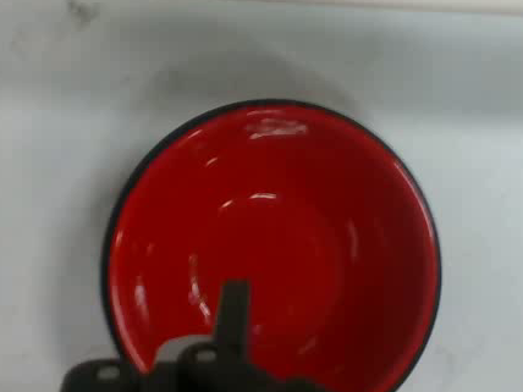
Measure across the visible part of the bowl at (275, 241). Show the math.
Physical size ≈ 15.4 cm
Edges: (112, 216), (439, 275)
Size in pixels = √((439 - 112)² + (275 - 216)²) = 332 px
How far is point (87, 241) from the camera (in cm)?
38.7
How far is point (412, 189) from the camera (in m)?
0.35
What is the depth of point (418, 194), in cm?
35.3
